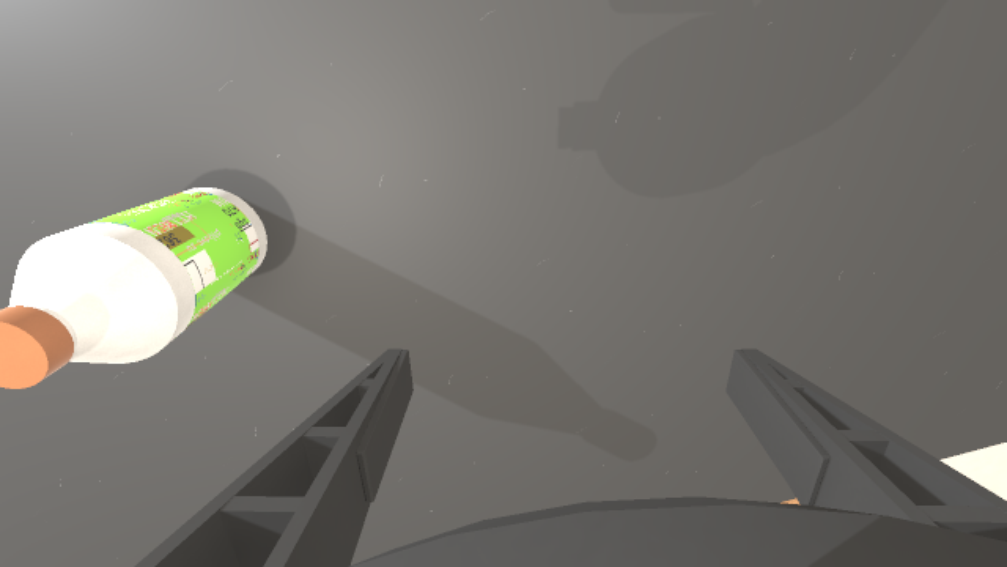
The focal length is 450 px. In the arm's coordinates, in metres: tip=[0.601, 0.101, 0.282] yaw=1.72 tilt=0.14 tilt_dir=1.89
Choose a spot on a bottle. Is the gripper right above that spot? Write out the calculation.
Bottle: at (126, 282)
Going straight down, the gripper lands at: (488, 181)
Gap right in the image ≈ -0.175 m
Gap up in the image ≈ -0.018 m
Image right, in the arm's axes = (cos(yaw), sin(yaw)) = (cos(1.72), sin(1.72)) = (-0.149, 0.989)
Image up, in the arm's axes = (-sin(yaw), cos(yaw)) = (-0.989, -0.149)
Move = gap right × image right + gap up × image up = -0.175 × (-0.149, 0.989) + (-0.018) × (-0.989, -0.149) = (0.044, -0.170) m
New position = tip + move = (0.601, 0.101) + (0.044, -0.170) = (0.645, -0.069) m
Length of the move = √(0.044² + (-0.170)²) = 0.176 m
Lined up (within 0.02 m)? 0.176 ≥ 0.02, so no
